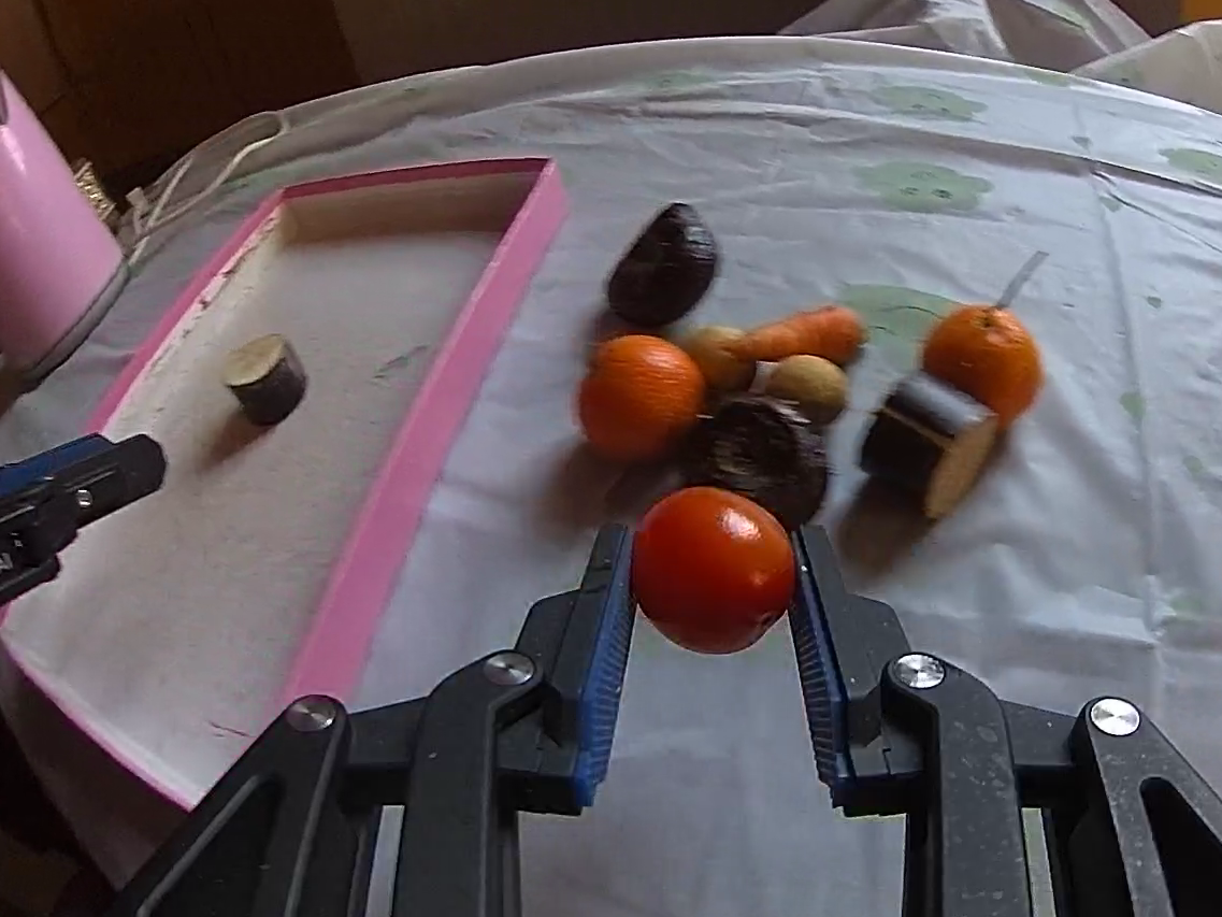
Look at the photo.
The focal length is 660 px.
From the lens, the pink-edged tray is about 177 millimetres away.
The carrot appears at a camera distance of 215 millimetres.
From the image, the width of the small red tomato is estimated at 28 millimetres.
